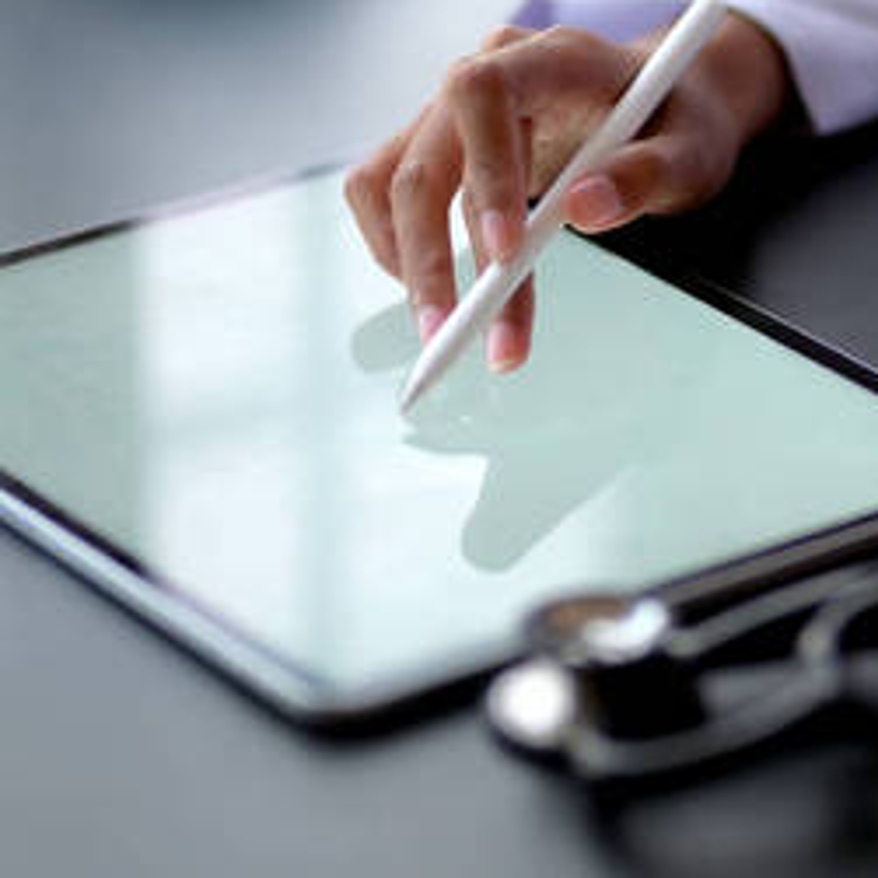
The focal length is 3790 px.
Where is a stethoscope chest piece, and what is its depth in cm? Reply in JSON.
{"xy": [592, 676], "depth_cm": 91.6}
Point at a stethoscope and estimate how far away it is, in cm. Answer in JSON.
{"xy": [813, 631], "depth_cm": 92.7}
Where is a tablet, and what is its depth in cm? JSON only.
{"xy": [348, 494], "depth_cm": 105.3}
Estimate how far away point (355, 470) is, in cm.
106.8
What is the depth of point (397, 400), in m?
1.114
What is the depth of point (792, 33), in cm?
133.7
